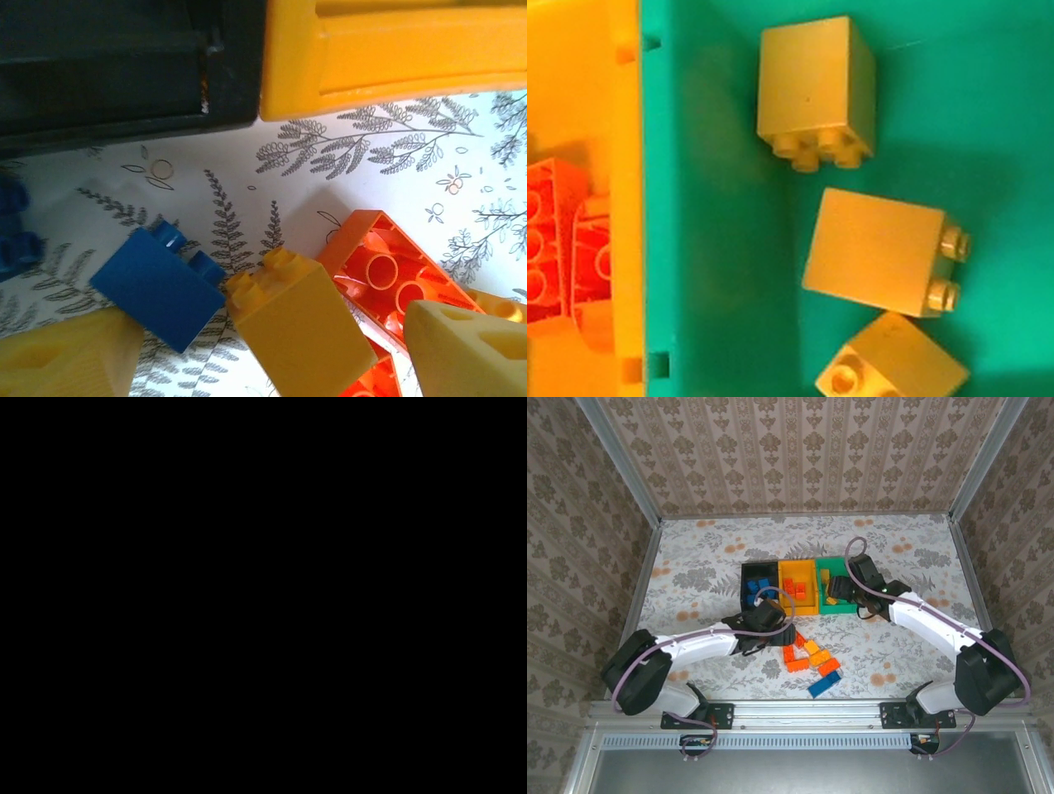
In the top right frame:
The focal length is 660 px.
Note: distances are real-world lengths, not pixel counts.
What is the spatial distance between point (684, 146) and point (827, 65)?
0.198 feet

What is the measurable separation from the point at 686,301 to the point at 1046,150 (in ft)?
0.41

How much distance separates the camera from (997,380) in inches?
7.90

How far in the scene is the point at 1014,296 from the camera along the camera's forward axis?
205mm

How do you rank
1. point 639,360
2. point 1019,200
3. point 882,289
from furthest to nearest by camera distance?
point 1019,200 → point 882,289 → point 639,360

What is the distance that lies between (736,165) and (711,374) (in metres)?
0.07

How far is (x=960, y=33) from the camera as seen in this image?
0.762 feet

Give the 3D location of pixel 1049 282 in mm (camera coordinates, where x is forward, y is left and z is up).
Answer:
(202, -82, -27)

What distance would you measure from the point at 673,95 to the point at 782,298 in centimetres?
7.6

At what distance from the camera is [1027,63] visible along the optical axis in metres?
0.22

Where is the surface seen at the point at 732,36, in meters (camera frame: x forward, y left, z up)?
(0.221, 0.018, 0.052)

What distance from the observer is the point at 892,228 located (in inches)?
7.65

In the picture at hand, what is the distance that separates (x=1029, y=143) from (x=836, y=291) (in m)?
0.08

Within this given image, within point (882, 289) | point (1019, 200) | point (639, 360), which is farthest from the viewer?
point (1019, 200)

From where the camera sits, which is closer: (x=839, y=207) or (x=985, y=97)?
(x=839, y=207)

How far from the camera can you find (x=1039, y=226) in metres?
0.21

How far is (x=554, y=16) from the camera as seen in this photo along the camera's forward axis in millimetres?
219

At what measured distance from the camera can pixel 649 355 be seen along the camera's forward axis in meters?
0.17

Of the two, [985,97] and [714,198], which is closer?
[714,198]

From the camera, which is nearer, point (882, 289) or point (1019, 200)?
point (882, 289)

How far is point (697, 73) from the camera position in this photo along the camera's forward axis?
19.7 cm

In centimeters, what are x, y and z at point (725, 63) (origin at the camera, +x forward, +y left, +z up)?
(21.3, 1.9, 4.2)

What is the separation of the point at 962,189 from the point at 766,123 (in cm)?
6.9
